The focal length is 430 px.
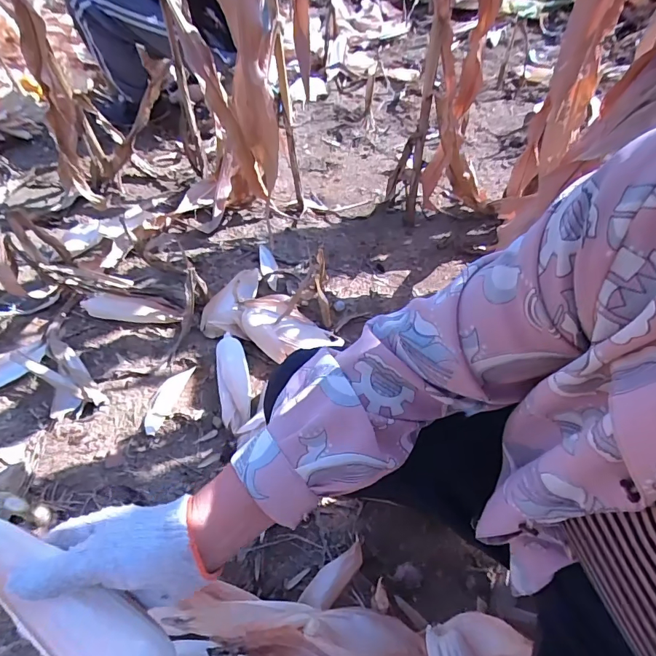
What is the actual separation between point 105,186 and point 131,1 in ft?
1.607

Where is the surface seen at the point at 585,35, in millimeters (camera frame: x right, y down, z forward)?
(428, -487, 718)

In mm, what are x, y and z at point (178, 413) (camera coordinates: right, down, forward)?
(-289, 164, 839)

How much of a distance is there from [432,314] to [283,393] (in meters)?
0.140

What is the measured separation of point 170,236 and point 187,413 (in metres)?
0.561

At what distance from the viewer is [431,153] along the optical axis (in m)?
1.478

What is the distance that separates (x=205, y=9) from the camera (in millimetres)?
1251

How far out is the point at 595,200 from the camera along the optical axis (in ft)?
0.733

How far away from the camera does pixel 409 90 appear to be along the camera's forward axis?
5.282 feet

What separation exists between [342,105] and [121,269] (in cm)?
101.9

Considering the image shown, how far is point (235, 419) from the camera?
0.794 metres

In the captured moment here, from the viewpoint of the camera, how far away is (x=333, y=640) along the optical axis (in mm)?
556

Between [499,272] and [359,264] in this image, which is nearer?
[499,272]

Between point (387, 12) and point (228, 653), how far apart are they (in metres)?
2.364

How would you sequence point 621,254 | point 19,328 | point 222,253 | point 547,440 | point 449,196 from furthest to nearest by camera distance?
point 449,196 > point 222,253 > point 19,328 > point 547,440 > point 621,254

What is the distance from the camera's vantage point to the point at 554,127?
0.892 metres

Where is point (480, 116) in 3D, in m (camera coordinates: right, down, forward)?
(0.555, -0.770, 1.571)

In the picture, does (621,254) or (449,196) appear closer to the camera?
(621,254)

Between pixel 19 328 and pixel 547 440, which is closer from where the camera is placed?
pixel 547 440

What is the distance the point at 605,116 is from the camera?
0.538 metres

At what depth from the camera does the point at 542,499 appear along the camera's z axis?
0.290m

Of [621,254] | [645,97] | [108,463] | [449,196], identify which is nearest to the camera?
[621,254]

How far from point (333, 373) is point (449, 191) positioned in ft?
3.729
